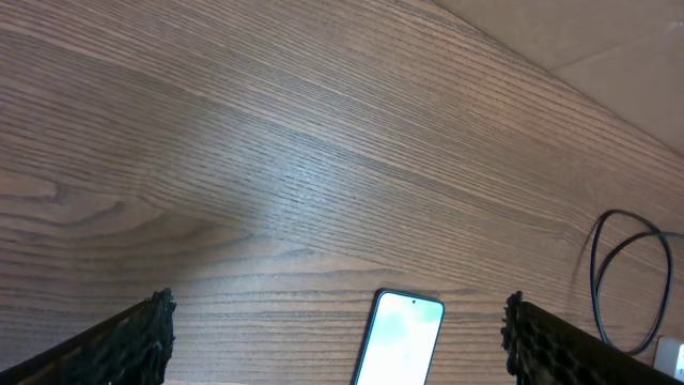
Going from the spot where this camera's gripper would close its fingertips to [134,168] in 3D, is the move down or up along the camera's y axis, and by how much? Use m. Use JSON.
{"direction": "up", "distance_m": 0.051}

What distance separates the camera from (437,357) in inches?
13.75

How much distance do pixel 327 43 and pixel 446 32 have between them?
126 mm

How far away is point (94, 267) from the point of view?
0.240m

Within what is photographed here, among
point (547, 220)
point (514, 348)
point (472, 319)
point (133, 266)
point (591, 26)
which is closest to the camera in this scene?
point (514, 348)

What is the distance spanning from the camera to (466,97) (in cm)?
35.1

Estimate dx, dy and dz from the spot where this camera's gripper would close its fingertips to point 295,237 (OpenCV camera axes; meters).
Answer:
(-0.039, 0.004, 0.196)

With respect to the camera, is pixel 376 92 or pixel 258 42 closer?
pixel 258 42

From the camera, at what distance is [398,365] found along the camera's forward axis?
0.323 metres

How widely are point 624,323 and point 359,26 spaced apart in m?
0.507

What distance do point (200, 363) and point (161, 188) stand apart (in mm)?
138

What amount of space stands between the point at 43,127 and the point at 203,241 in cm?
12.7

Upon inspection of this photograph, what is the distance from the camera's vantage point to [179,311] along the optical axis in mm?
261

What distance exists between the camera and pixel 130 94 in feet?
0.803

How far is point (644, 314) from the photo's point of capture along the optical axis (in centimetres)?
47.5

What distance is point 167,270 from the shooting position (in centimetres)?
25.7

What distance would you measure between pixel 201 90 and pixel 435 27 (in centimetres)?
22.6

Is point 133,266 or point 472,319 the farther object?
point 472,319

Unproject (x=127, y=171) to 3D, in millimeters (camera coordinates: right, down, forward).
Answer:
(-153, -15, 246)

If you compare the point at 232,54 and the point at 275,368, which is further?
the point at 275,368

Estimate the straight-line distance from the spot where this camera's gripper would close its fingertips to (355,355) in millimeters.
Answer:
249

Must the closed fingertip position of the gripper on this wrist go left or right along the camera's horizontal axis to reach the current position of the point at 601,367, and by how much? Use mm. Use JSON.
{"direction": "right", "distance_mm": 49}

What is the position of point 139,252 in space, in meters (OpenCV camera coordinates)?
(-0.147, 0.043, 0.250)

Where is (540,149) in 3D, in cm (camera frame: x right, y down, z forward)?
(22.4, -5.0, 39.1)

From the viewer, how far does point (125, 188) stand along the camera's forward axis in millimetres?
246

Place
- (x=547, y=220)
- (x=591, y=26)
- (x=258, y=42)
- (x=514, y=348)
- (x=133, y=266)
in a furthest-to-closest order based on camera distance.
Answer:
(x=547, y=220)
(x=591, y=26)
(x=258, y=42)
(x=133, y=266)
(x=514, y=348)

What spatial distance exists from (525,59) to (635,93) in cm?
13.3
